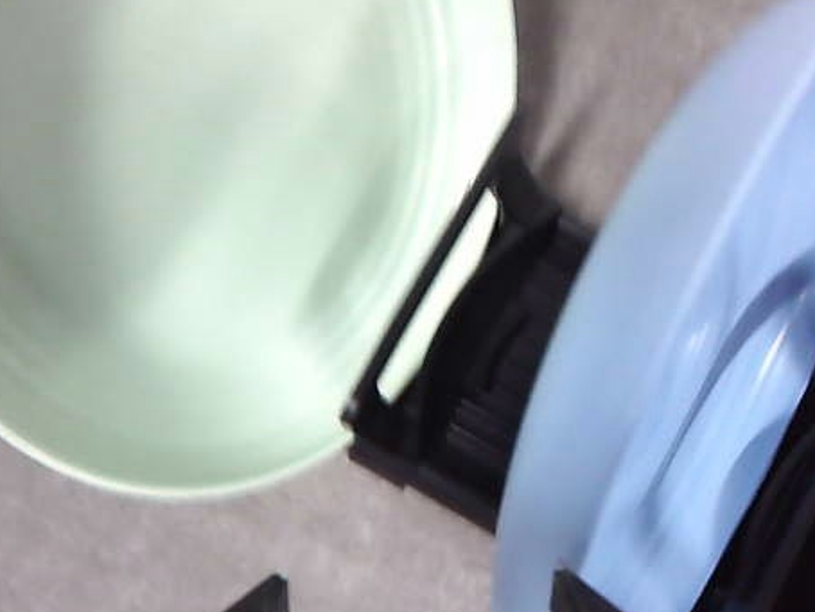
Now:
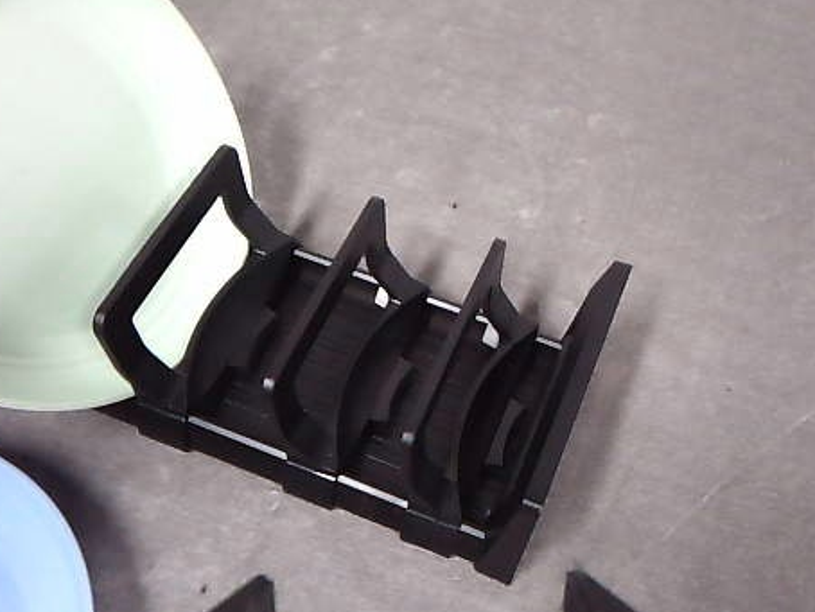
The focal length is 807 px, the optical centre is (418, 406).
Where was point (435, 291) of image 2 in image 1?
hidden
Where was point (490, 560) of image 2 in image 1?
out of view
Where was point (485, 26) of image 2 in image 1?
out of view
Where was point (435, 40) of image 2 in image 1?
out of view
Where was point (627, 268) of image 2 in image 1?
out of view
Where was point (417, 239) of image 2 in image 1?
hidden
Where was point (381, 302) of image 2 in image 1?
hidden
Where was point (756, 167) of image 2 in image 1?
out of view
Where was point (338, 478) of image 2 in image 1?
hidden
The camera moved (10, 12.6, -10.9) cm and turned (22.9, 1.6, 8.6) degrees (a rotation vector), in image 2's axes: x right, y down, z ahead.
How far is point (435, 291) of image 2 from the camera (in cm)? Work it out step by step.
Match in image 1: hidden, so can't triangulate
Estimated depth: about 41.4 cm
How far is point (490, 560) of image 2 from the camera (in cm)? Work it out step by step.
Match in image 1: out of view, so can't triangulate
Estimated depth: about 32.9 cm
